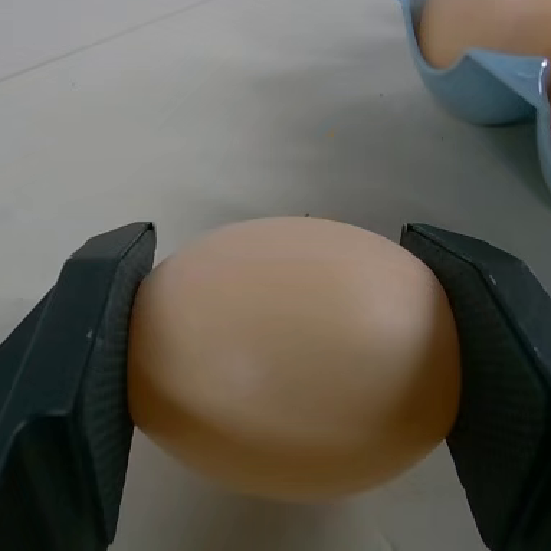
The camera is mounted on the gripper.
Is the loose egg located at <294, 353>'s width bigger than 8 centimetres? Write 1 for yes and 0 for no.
0
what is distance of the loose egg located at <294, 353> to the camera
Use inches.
2.7 inches
